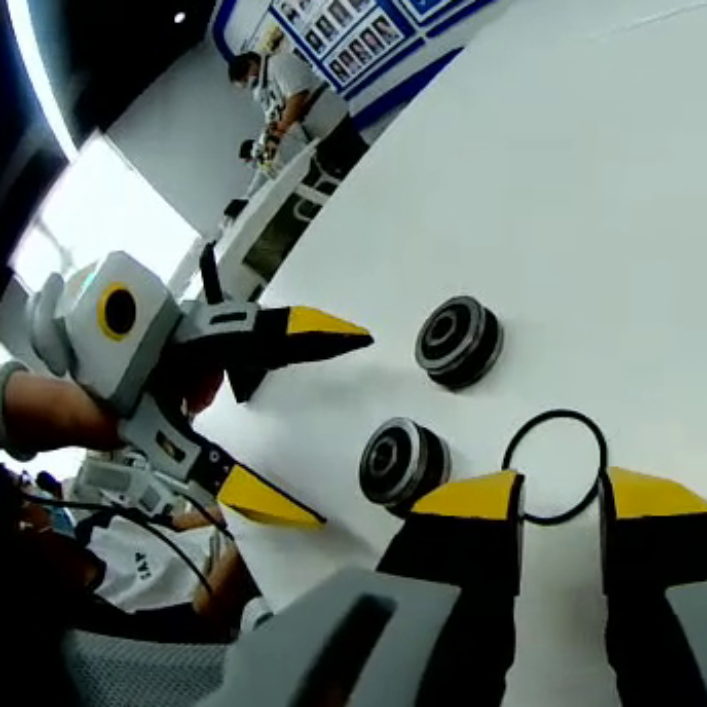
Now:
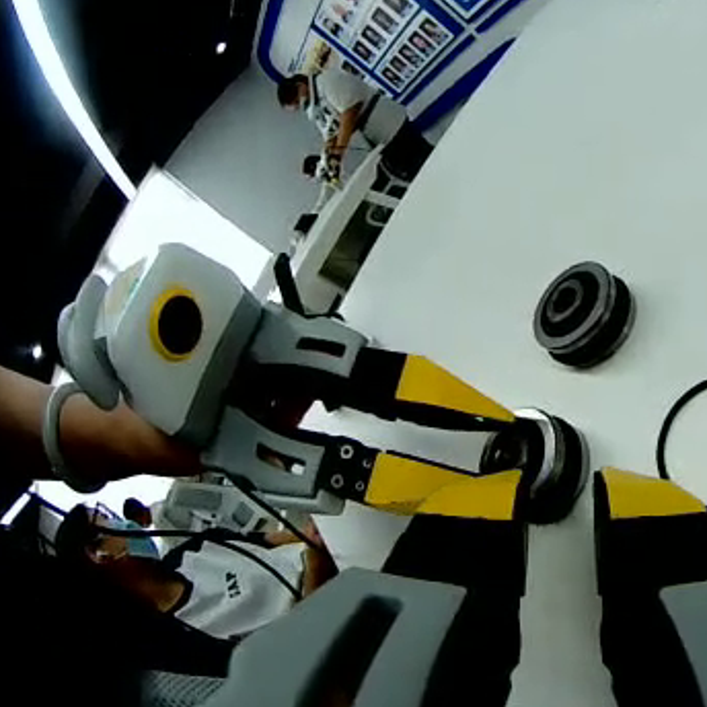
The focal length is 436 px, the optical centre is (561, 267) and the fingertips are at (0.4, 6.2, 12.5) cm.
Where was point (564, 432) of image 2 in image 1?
[429, 442]
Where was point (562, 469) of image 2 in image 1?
[425, 474]
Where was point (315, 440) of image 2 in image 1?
[196, 440]
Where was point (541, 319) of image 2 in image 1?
[421, 342]
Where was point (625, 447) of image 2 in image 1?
[478, 461]
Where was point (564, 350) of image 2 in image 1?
[437, 371]
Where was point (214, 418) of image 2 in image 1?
[138, 393]
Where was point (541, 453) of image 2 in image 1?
[408, 458]
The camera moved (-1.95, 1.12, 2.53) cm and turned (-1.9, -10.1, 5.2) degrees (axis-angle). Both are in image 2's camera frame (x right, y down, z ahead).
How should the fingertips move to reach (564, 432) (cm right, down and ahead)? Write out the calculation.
Match in image 1: (429, 442)
Lens distortion: too large to triangulate
Depth by eye ~ 14.7 cm
Right of the camera ~ 0.1 cm
Down from the camera ~ 5.9 cm
From the fingertips = (right, down, depth) - fingertips = (0.1, 5.9, 14.7) - (0.4, 6.2, 12.5) = (-0.3, -0.3, 2.2) cm
Is that point where the fingertips would close? no
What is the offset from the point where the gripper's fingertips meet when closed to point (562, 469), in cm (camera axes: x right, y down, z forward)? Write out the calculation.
Match in image 1: (425, 474)
Lens distortion: too large to triangulate
Depth by eye ~ 13.7 cm
Right of the camera ~ 0.1 cm
Down from the camera ~ 6.9 cm
From the fingertips = (right, down, depth) - fingertips = (0.1, 6.9, 13.7) - (0.4, 6.2, 12.5) = (-0.3, 0.7, 1.2) cm
Is that point where the fingertips would close? maybe
